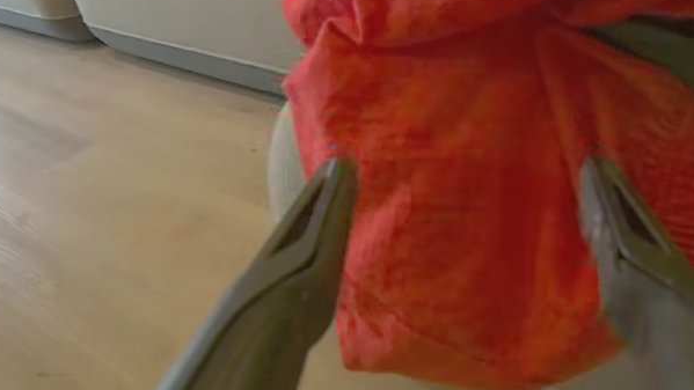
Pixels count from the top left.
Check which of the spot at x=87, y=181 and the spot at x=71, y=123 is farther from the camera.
spot at x=71, y=123

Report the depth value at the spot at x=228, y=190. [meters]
1.106

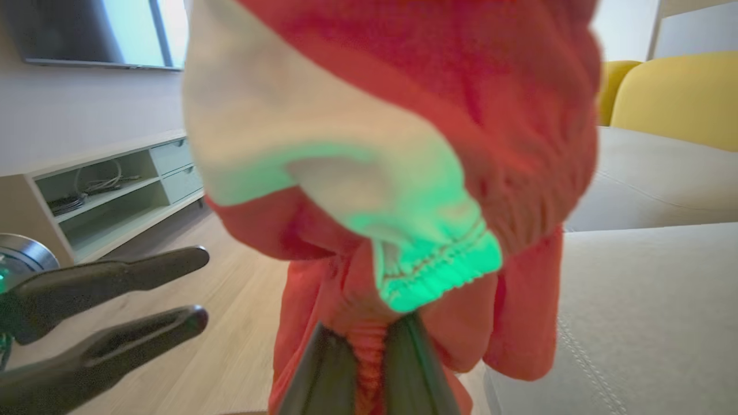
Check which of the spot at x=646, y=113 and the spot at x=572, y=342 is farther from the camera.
spot at x=646, y=113

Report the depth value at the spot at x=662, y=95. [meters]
1.170

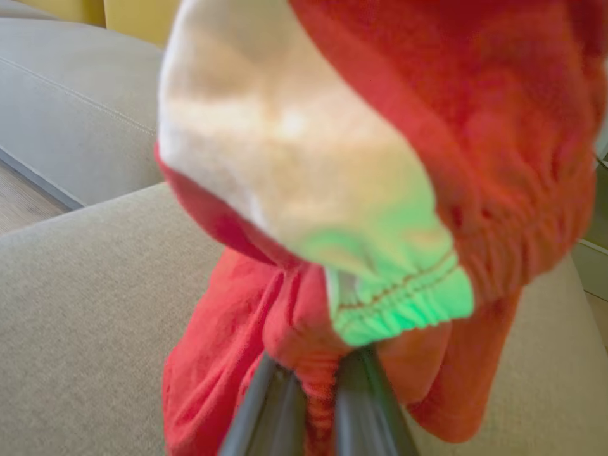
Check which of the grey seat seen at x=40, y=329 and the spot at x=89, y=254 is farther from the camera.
spot at x=89, y=254

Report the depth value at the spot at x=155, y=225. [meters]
0.229

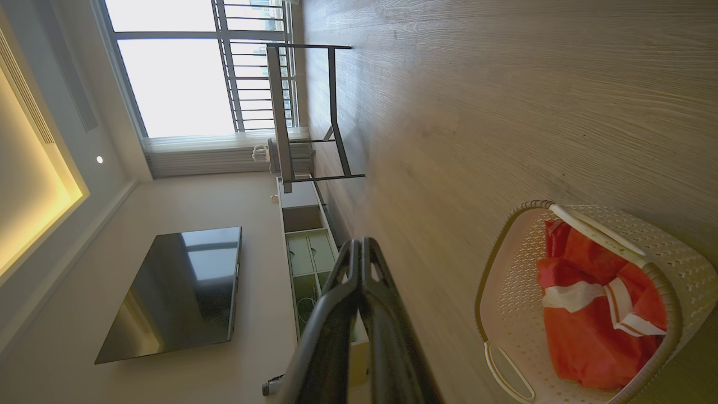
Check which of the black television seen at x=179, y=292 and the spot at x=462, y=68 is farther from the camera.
black television seen at x=179, y=292

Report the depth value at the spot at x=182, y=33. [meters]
2.973

